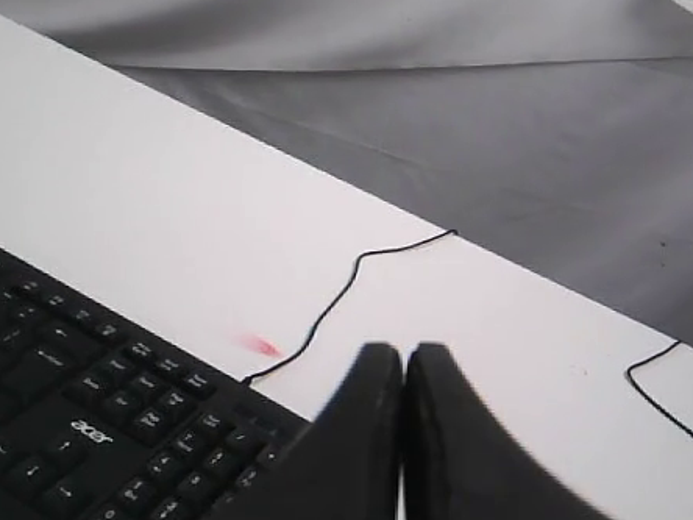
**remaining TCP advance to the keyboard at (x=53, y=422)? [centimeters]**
Roughly 21.9 cm.

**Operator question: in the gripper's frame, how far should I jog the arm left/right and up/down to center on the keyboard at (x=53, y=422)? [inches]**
6.4 in left; 5.8 in down.

